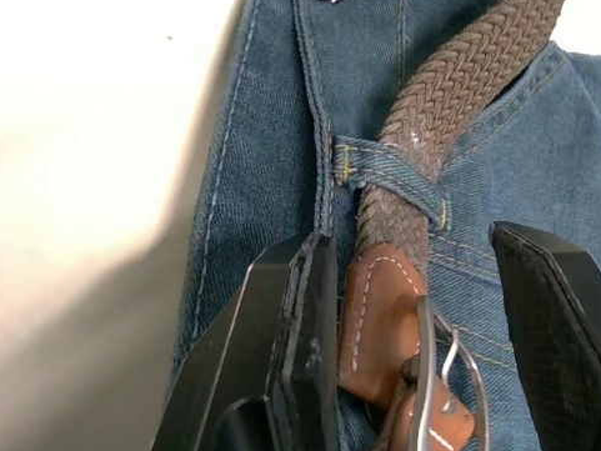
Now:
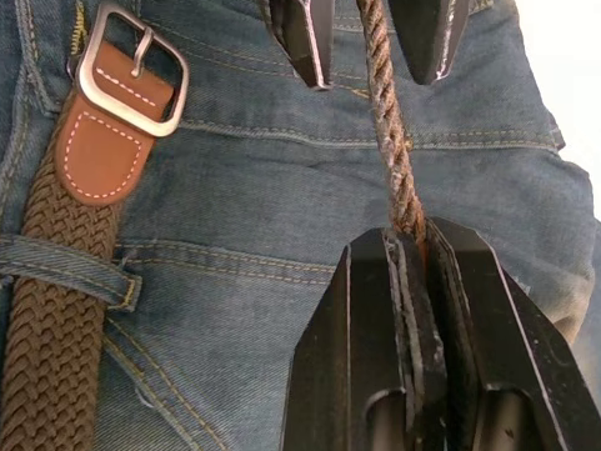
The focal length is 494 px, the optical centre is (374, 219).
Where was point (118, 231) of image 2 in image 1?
out of view
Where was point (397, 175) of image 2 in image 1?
moved
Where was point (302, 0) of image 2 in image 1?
moved
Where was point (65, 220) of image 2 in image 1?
out of view
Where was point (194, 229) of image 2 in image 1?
out of view
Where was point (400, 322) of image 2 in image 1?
on the gripper
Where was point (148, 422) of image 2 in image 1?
out of view
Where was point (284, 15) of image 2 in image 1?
on the gripper
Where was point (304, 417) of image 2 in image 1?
on the gripper
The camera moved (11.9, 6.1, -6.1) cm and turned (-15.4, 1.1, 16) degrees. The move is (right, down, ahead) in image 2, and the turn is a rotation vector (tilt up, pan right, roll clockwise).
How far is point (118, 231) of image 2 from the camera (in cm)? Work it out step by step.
In image 1: out of view, so can't triangulate
Estimated depth ≈ 18.5 cm
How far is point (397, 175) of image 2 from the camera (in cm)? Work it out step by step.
In image 1: it moved, so can't triangulate
Estimated depth ≈ 9.3 cm
